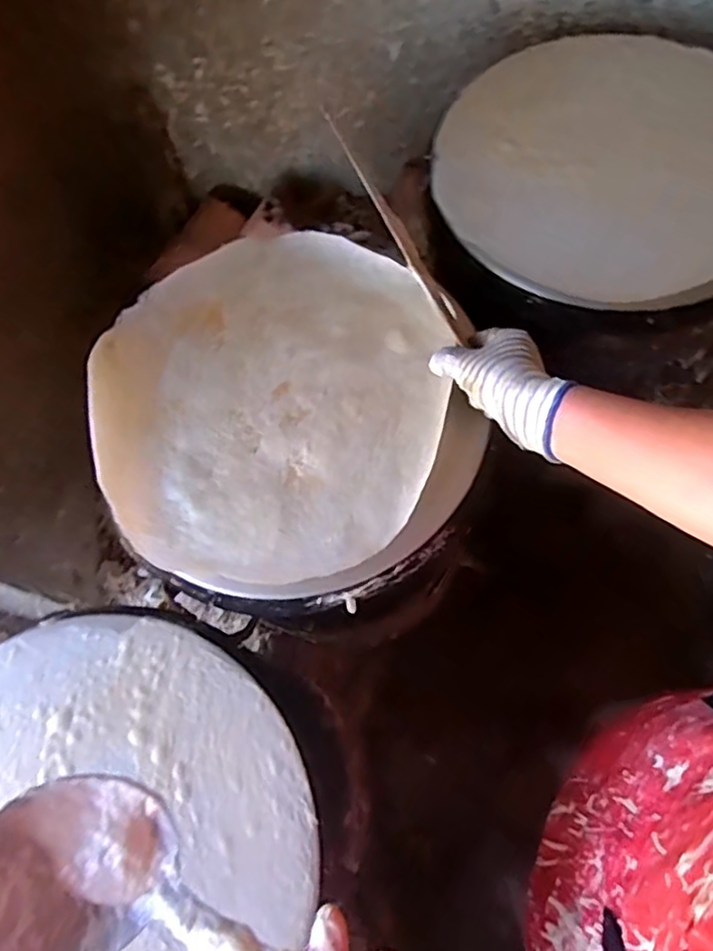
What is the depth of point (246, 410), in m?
0.586
